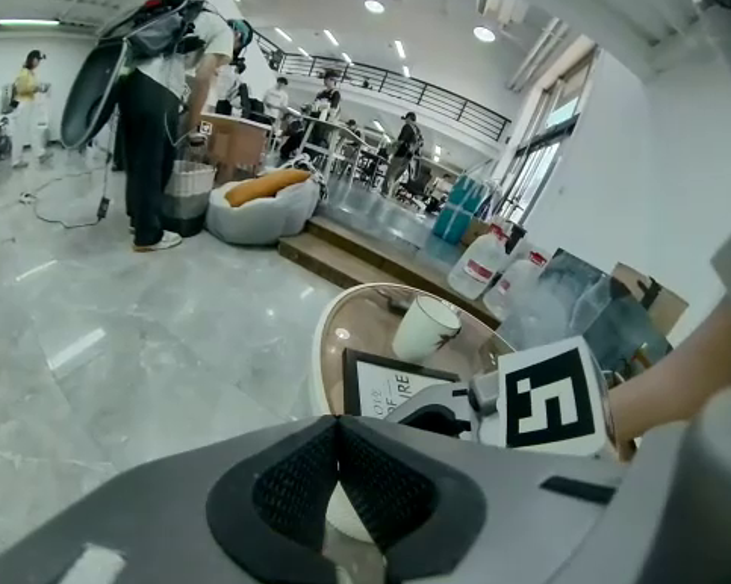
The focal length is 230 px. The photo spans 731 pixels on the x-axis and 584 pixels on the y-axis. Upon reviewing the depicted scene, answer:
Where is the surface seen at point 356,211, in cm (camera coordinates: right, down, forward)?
(-7.5, -76.8, 211.1)

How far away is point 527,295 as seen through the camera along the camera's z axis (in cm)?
110.0

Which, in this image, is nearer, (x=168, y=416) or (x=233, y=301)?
(x=168, y=416)

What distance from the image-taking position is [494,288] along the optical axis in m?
1.685

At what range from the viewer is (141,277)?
2.397ft

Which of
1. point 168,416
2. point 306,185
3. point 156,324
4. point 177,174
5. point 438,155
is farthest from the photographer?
point 438,155

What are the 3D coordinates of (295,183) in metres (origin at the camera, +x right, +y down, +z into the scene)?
(-0.424, -0.694, 1.333)

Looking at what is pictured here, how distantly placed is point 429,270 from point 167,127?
1.807 m

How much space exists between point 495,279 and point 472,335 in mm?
1526

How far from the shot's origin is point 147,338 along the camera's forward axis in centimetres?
55.9

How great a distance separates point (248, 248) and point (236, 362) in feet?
2.856

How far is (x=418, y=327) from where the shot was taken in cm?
33.0

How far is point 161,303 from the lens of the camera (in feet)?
2.278

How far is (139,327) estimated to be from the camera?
568 millimetres

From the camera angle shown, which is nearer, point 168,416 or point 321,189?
point 168,416

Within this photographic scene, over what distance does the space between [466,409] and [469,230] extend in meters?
3.420

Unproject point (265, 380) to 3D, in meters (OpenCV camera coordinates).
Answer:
(-0.330, 0.299, 0.684)

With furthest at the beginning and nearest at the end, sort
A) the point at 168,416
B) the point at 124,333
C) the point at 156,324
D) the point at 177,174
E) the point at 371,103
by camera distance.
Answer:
the point at 371,103, the point at 177,174, the point at 156,324, the point at 124,333, the point at 168,416

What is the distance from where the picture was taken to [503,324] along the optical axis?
3.940 ft

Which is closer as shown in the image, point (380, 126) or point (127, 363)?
point (127, 363)

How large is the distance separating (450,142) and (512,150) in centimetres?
186.7

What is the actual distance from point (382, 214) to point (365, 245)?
3.572 feet

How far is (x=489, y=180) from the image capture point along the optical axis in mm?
4619
